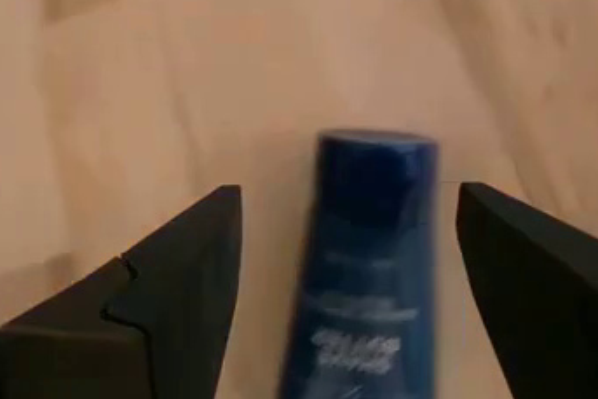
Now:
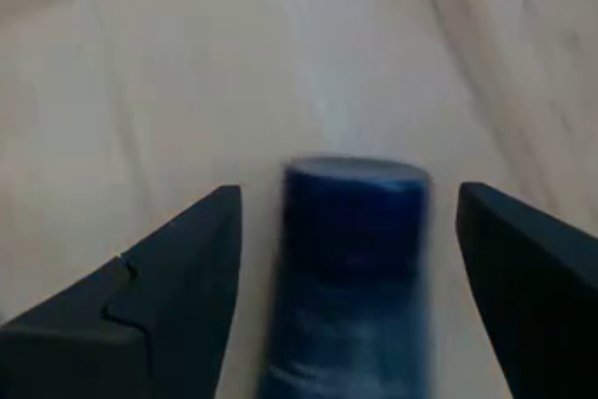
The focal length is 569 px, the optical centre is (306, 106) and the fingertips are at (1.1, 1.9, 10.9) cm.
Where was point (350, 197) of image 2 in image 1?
[371, 159]
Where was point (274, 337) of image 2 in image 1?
[309, 269]
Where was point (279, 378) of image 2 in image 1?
[313, 304]
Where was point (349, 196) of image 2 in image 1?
[371, 157]
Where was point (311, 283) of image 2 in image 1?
[341, 226]
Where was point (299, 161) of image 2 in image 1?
[328, 130]
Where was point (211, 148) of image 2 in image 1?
[254, 120]
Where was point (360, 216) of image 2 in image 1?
[380, 173]
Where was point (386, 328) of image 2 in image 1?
[401, 263]
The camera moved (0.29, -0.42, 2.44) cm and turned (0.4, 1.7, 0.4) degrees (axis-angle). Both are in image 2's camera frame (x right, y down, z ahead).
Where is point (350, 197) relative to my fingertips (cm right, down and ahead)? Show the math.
Match in image 1: (371, 159)
Lens distortion: small
With the camera's turn undone = (371, 159) rotated by (-0.4, -1.7, -0.4) degrees = (354, 162)
Shift in y = 162 - 197 = -35 px
Pixels from centre = 162 - 106 = 56 px
Depth = (focal length * move down - pixels from centre * move ahead) / shift = (569 * (-0.42) - 56 * 2.44) / (-35) = (-238.98 - 136.64) / (-35) = -375.62 / (-35) = 10.7 cm
Right of the camera = (x - centre x) * depth / focal length = (350 - 306) * 10.7 / 569 = 0.8 cm
Down from the camera = (y - centre y) * depth / focal length = (197 - 106) * 10.7 / 569 = 1.7 cm
From the fingertips = (right, down, depth) - fingertips = (0.8, 1.7, 10.7) - (1.1, 1.9, 10.9) = (-0.3, -0.2, -0.2) cm
Is that point where the fingertips would close? yes
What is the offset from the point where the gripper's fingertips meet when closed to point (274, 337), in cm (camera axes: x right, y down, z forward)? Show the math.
Match in image 1: (309, 269)
Lens distortion: small
With the camera's turn undone = (309, 269) rotated by (-0.4, -1.7, -0.4) degrees = (293, 273)
Shift in y = 273 - 337 = -64 px
Pixels from centre = 273 - 106 = 167 px
Depth = (focal length * move down - pixels from centre * move ahead) / shift = (569 * (-0.42) - 167 * 2.44) / (-64) = (-238.98 - 407.48) / (-64) = -646.46 / (-64) = 10.1 cm
Right of the camera = (x - centre x) * depth / focal length = (274 - 306) * 10.1 / 569 = -0.6 cm
Down from the camera = (y - centre y) * depth / focal length = (337 - 106) * 10.1 / 569 = 4.1 cm
From the fingertips = (right, down, depth) - fingertips = (-0.6, 4.1, 10.1) - (1.1, 1.9, 10.9) = (-1.7, 2.2, -0.8) cm
Is that point where the fingertips would close? no
